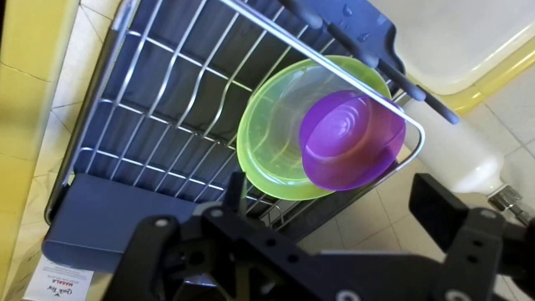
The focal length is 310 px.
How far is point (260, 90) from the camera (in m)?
0.296
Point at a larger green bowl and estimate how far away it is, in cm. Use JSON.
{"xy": [272, 130], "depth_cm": 35.7}
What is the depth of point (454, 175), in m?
0.374
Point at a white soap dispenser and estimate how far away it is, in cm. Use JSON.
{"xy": [464, 154], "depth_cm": 36.9}
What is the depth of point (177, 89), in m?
0.335
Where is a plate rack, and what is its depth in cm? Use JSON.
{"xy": [142, 88], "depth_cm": 32.8}
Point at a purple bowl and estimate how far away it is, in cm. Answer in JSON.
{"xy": [351, 142], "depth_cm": 38.1}
